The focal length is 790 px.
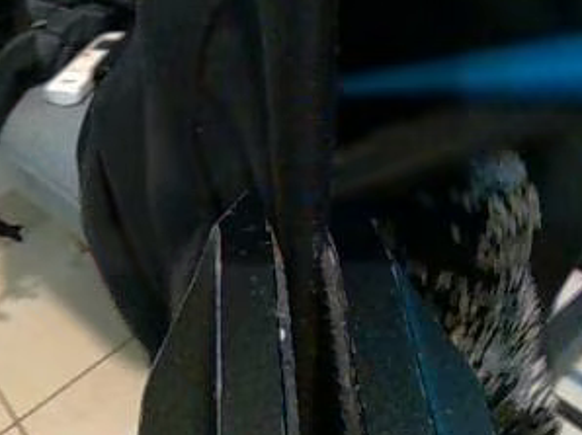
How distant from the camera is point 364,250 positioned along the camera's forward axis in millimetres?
85

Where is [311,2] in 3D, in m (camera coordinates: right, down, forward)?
(0.002, -0.023, 0.082)

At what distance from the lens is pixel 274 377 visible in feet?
0.24

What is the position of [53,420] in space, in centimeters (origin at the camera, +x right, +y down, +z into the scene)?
(-28.6, 24.1, 95.6)

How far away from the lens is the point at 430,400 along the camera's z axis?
0.07 m

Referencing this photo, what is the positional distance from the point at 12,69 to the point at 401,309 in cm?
87.8

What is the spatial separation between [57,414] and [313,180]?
953 mm

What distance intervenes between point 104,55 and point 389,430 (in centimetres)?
86.2

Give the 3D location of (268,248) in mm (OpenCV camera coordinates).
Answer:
(-3, 3, 84)

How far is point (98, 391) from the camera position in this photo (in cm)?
97.5

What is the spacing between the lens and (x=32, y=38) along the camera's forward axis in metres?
0.88

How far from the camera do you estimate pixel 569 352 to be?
34.76 inches

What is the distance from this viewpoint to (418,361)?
0.253 feet

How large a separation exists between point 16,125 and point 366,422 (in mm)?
866

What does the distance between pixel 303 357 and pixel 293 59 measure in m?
0.03

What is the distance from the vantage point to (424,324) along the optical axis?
0.264 ft

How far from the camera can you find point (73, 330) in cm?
105.4
